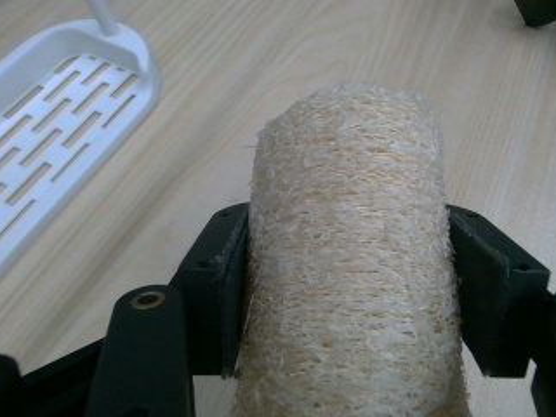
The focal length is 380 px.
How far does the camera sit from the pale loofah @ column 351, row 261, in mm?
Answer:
58
